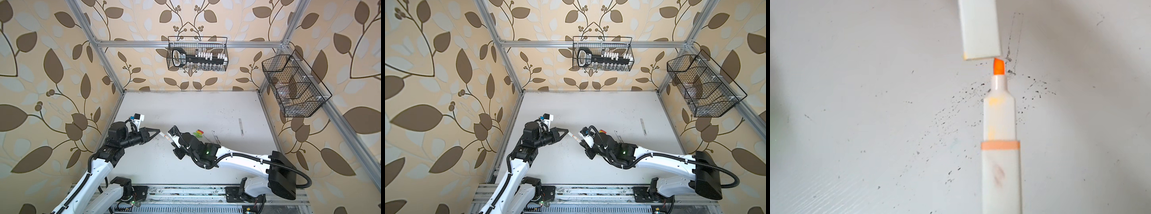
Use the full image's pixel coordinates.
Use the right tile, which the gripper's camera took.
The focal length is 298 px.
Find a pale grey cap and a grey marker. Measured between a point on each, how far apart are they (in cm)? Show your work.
Pale grey cap: at (978, 16), depth: about 10.1 cm
Grey marker: at (1000, 163), depth: about 8.9 cm
Difference across the image: about 4.4 cm
Depth difference = 10.1 - 8.9 = 1.2 cm
Straight-line distance = sqrt(difference across the image^2 + depth difference^2) = sqrt(4.4^2 + 1.2^2) = 4.6 cm
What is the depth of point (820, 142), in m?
0.302
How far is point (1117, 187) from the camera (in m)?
0.272
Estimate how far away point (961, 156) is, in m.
0.290
